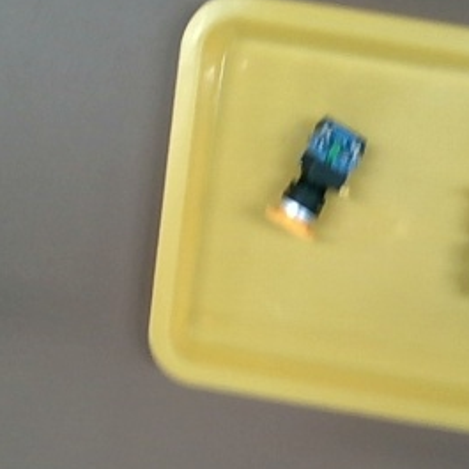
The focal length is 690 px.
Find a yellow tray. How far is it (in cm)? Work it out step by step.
Location: (363, 319)
Edge pixels: (385, 415), (450, 24)
Span in the image = √((450 - 385)² + (415 - 24)²) = 396 px
Real span ≈ 26.9 cm
Depth = focal length · real span / span in the image = 690 · 26.9 / 396 = 46.9 cm
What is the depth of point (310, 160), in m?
0.452
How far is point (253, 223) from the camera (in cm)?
49.6
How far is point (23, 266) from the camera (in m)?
0.515
